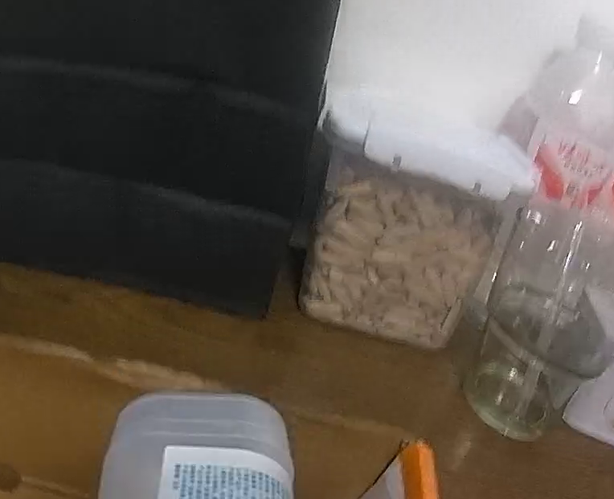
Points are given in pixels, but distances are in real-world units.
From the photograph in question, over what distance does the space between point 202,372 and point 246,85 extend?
14.6 cm

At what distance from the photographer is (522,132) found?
14.43 inches

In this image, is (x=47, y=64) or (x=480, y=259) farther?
(x=480, y=259)

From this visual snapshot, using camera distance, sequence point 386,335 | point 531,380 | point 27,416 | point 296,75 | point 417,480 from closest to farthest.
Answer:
point 417,480 < point 27,416 < point 296,75 < point 531,380 < point 386,335

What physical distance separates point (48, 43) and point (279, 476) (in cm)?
27.2

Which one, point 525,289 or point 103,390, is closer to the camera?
point 103,390

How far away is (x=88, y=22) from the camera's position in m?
0.284

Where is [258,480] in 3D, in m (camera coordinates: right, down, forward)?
(-0.008, 0.042, 0.104)

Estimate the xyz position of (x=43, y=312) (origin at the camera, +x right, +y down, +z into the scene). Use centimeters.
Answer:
(-14.3, 3.0, 30.5)

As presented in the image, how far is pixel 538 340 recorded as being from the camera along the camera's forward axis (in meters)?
0.315

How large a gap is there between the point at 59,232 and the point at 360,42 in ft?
0.750

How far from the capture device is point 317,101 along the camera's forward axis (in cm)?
28.8

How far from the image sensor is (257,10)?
0.897ft

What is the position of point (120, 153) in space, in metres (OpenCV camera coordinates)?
(-0.097, -0.054, 0.310)

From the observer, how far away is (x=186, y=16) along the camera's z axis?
0.915 ft

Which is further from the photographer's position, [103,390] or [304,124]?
[304,124]

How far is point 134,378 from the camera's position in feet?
0.575

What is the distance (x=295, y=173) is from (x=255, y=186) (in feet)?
0.072

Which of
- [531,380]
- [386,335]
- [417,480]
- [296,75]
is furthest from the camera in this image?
[386,335]

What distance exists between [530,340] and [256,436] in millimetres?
242

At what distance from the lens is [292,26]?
0.274 m

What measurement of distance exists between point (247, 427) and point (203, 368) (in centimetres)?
18.6

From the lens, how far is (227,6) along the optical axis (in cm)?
27.4
